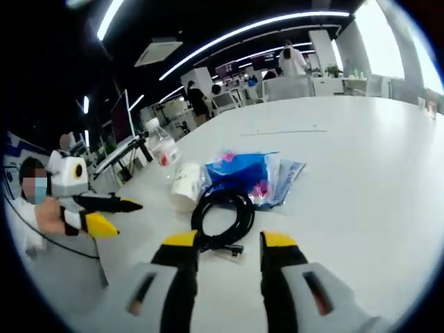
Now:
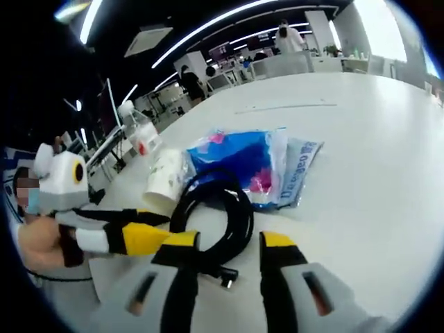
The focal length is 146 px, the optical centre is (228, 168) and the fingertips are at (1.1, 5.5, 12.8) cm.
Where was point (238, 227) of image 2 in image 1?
[243, 220]
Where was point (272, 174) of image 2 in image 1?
[268, 184]
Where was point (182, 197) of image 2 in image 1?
[200, 200]
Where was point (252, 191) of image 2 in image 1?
[254, 195]
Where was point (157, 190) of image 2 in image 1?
[184, 193]
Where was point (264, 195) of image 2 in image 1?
[261, 198]
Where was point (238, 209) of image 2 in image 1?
[244, 208]
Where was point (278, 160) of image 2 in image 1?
[273, 175]
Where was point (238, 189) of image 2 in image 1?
[245, 194]
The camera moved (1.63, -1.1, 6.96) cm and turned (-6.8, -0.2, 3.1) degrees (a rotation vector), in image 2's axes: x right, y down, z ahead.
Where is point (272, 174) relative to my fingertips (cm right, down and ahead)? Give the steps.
Match in image 1: (268, 184)
Lens distortion: small
Without the rotation = (268, 184) rotated by (6.8, 0.2, -3.1) degrees = (269, 164)
Disparity in y = 164 − 174 = -10 px
Pixels from centre = 164 − 168 = -4 px
Depth = (focal length × move down − pixels from centre × move ahead) / disparity = (146 × (-1.1) − (-4) × 6.96) / (-10) = (-160.6 − (-27.84)) / (-10) = -132.76 / (-10) = 13.3 cm
Right of the camera ≈ 4.2 cm
Down from the camera ≈ 0.5 cm
Offset = (right, down, depth) − fingertips = (4.2, 0.5, 13.3) − (1.1, 5.5, 12.8) = (3.1, -5.0, 0.5) cm
Between the fingers? no
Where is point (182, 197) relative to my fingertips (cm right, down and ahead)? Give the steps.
Match in image 1: (200, 200)
Lens distortion: too large to triangulate
Estimated depth ≈ 18.5 cm
Right of the camera ≈ -6.1 cm
Down from the camera ≈ 3.8 cm
Offset = (right, down, depth) − fingertips = (-6.1, 3.8, 18.5) − (1.1, 5.5, 12.8) = (-7.2, -1.7, 5.7) cm
Between the fingers? no
